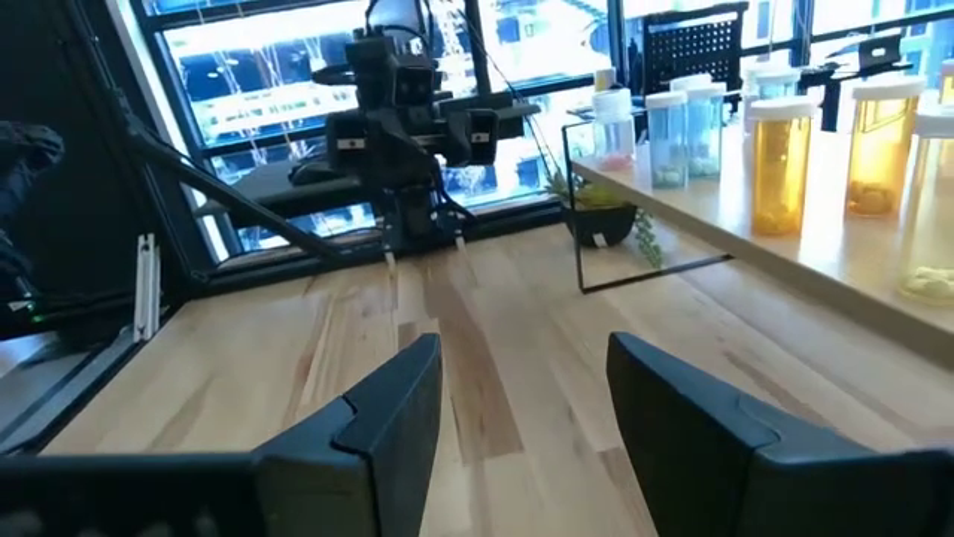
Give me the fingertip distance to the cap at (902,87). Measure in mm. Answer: 219
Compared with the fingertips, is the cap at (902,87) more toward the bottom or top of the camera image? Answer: top
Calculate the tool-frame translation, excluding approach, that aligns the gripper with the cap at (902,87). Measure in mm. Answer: 169 to the right / 57 up
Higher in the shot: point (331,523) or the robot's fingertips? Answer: the robot's fingertips
